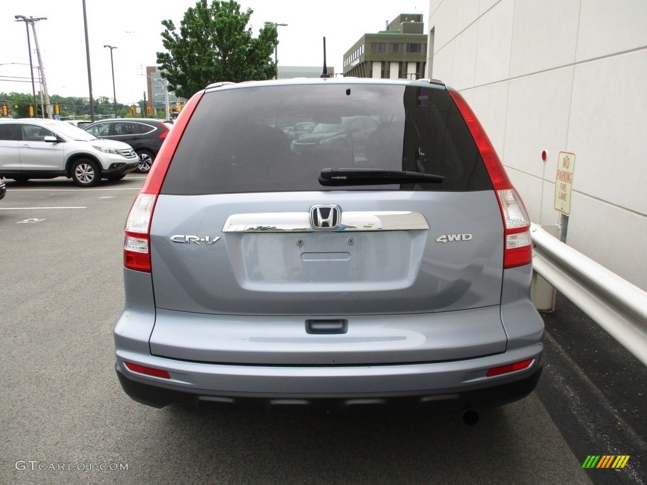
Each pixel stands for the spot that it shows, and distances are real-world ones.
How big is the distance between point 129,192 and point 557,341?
12.4 m

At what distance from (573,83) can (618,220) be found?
2.10 metres

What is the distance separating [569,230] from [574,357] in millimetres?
3035

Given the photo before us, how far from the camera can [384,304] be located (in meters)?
2.39

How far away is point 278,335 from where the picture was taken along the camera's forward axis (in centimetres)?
235

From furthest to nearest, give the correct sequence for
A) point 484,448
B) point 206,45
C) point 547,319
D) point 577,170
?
point 206,45 > point 577,170 > point 547,319 > point 484,448

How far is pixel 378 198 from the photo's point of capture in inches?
93.7

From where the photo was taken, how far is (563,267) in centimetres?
395

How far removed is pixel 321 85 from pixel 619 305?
196 centimetres

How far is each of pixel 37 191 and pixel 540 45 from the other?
1273cm

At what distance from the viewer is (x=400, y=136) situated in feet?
8.60

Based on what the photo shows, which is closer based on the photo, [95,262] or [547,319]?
[547,319]

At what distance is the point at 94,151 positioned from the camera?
15.5m

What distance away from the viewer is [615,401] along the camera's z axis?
11.2ft

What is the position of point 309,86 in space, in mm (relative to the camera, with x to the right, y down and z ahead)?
(-67, -765, 2809)

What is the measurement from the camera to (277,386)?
7.55 ft

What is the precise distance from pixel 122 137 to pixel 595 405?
721 inches

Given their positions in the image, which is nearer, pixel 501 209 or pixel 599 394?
pixel 501 209

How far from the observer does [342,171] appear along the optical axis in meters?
2.42

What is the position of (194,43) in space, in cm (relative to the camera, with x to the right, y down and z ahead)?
(-927, -1426, 4100)

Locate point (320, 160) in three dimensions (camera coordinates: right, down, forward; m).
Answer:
(-0.02, -0.36, 2.50)

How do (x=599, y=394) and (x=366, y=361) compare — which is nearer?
(x=366, y=361)

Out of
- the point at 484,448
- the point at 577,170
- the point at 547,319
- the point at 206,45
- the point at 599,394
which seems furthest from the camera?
the point at 206,45
